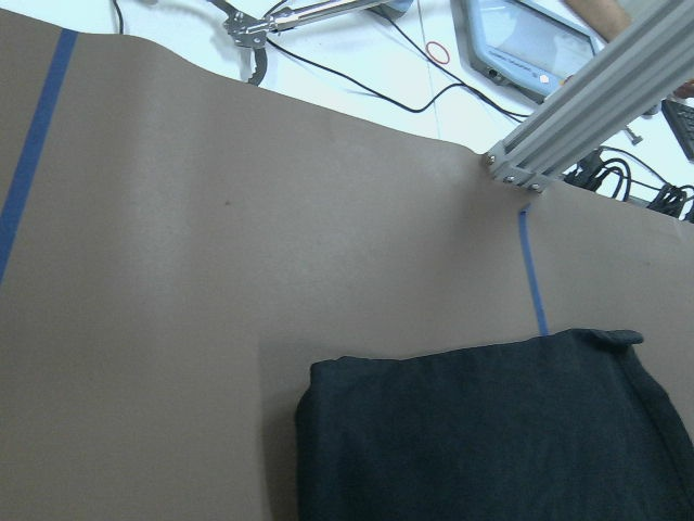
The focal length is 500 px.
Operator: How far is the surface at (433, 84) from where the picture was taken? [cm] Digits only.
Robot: 70.5
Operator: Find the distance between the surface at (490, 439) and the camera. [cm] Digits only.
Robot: 35.6
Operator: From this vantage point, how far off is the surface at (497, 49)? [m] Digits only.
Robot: 0.774
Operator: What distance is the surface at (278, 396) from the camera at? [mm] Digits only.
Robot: 308
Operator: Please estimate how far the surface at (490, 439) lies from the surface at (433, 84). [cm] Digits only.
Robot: 51.2
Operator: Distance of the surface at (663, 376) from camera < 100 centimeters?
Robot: yes
